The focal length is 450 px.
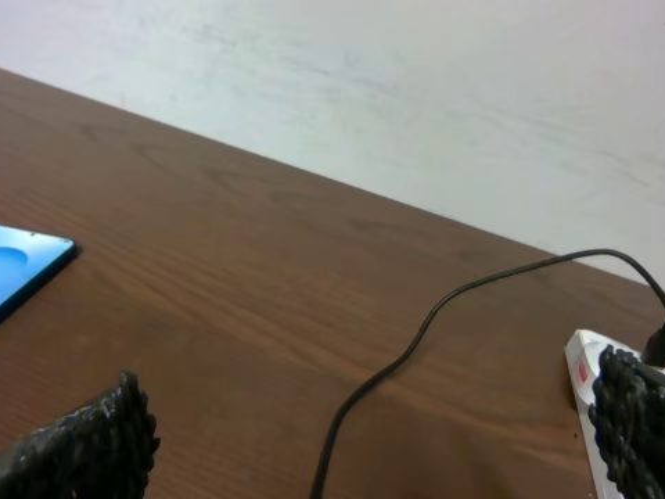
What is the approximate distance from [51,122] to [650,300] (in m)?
0.808

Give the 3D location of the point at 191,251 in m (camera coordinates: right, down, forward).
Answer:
(-0.130, 0.002, 0.428)

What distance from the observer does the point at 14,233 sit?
0.383 metres

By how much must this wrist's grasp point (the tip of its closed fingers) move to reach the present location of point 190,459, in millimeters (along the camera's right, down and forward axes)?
(-85, 83, 162)

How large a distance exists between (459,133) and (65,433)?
1.816 ft

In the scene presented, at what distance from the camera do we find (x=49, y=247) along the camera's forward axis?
377 mm

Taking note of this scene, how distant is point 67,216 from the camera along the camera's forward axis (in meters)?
0.437

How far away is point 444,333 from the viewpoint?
397 mm

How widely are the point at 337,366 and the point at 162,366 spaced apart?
0.122 meters

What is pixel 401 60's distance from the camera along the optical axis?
0.544 metres

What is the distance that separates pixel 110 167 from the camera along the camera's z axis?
54.0cm

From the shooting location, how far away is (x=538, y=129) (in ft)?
1.733

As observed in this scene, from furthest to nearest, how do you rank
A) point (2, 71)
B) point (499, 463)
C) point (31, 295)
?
1. point (2, 71)
2. point (31, 295)
3. point (499, 463)

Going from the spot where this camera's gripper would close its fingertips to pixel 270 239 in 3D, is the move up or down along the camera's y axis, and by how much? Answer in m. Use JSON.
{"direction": "up", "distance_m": 0.045}

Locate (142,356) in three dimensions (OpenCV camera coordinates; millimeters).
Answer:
(-128, 73, 312)

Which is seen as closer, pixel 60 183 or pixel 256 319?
pixel 256 319

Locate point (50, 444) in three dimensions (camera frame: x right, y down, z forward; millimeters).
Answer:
(-44, 31, 73)

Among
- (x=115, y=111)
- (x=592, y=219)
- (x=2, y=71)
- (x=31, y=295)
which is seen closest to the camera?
(x=31, y=295)

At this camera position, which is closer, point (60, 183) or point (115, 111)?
point (60, 183)

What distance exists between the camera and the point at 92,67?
27.21 inches

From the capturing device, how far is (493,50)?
0.507m

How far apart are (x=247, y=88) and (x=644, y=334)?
575 millimetres

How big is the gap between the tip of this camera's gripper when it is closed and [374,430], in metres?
0.220

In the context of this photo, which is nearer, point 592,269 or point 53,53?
point 592,269

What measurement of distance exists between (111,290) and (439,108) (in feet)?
1.370

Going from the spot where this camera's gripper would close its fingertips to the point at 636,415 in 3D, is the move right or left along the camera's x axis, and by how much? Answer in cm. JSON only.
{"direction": "right", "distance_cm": 4.6}
